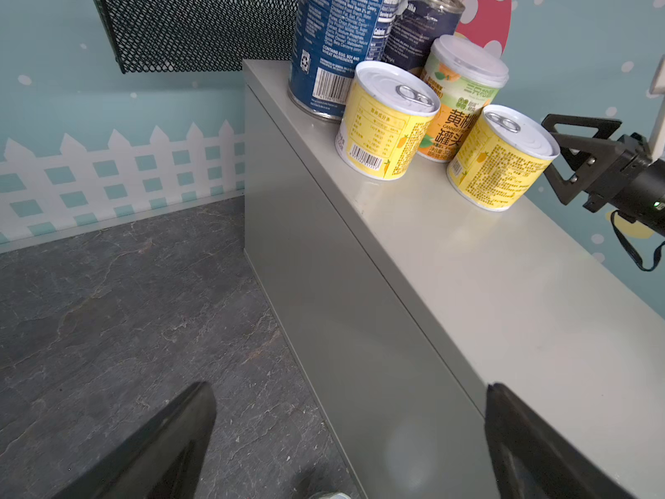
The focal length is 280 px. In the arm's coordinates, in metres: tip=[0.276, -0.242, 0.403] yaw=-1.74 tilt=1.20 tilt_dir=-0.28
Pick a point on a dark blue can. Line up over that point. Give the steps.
Dark blue can: pixel (340, 28)
Where the gripper would land: (267, 478)
Gap right in the image ≈ -0.013 m, ignoring height (the point only appears right of the landing spot because of the viewpoint)
Gap up in the image ≈ 0.245 m
Image right, in the arm's axes = (cos(yaw), sin(yaw)) = (cos(-1.74), sin(-1.74)) = (-0.168, -0.986)
Image up, in the arm's axes = (-sin(yaw), cos(yaw)) = (0.986, -0.168)
Move = gap right × image right + gap up × image up = -0.013 × (-0.168, -0.986) + 0.245 × (0.986, -0.168) = (0.244, -0.028) m
New position = tip + move = (0.276, -0.242) + (0.244, -0.028) = (0.520, -0.270) m
Distance to move = √(0.244² + (-0.028)²) = 0.246 m
Lined up before moving (within 0.02 m)? 0.246 ≥ 0.02, so no
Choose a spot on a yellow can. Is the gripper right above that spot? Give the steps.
Yellow can: pixel (509, 149)
Where the gripper would land: (267, 478)
Gap right in the image ≈ 0.136 m
Gap up in the image ≈ 0.177 m
Image right, in the arm's axes = (cos(yaw), sin(yaw)) = (cos(-1.74), sin(-1.74)) = (-0.168, -0.986)
Image up, in the arm's axes = (-sin(yaw), cos(yaw)) = (0.986, -0.168)
Move = gap right × image right + gap up × image up = 0.136 × (-0.168, -0.986) + 0.177 × (0.986, -0.168) = (0.152, -0.164) m
New position = tip + move = (0.276, -0.242) + (0.152, -0.164) = (0.428, -0.406) m
Distance to move = √(0.152² + (-0.164)²) = 0.224 m
Lined up (within 0.02 m)? 0.224 ≥ 0.02, so no
